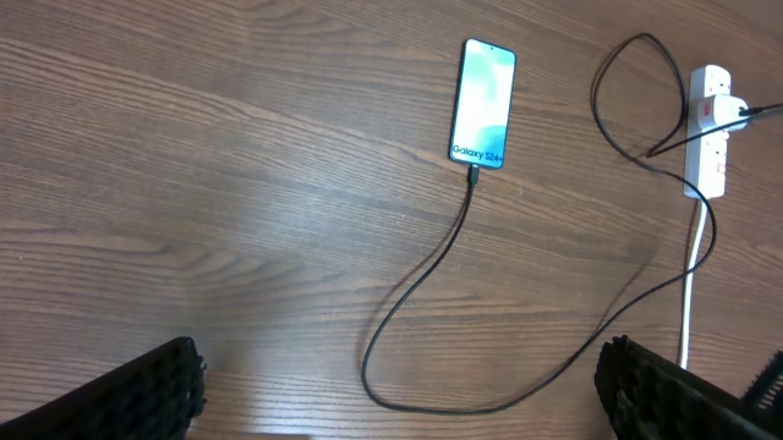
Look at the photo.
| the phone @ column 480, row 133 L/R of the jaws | right |
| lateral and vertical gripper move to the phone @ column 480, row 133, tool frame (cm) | right 10.9, down 4.9 |
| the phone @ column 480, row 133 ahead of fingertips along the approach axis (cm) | 42.5 |
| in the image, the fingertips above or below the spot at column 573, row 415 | above |
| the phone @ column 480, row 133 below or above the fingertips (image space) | above |
